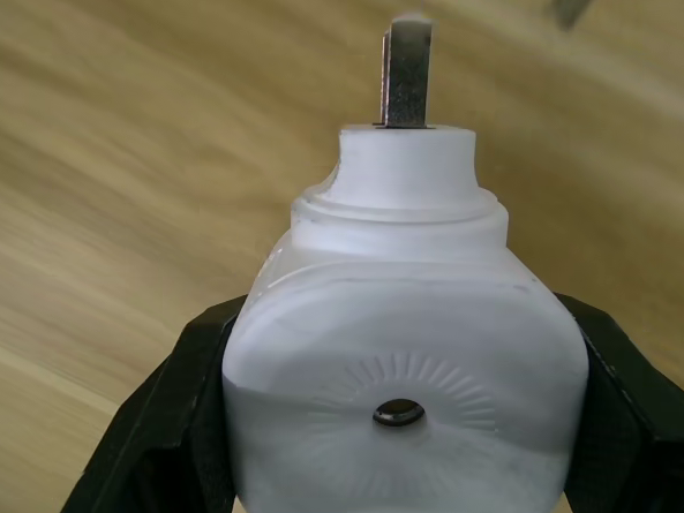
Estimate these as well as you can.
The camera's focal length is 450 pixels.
Could you estimate how far the spot at (310,281) is from the camera? Around 64 millimetres.
Could you estimate how far the spot at (314,345) is from the camera? Around 64 millimetres.
Could you estimate how far the spot at (411,309) is from the camera? Around 63 millimetres.
Could you estimate how far the spot at (32,461) is from the camera? Around 154 millimetres.
Could you estimate how far the spot at (123,228) is from the camera? Around 127 millimetres.
Could you estimate how far the spot at (2,202) is from the camera? Around 128 millimetres.
Give the depth of the spot at (671,155) relative to the camera. Around 110 millimetres.
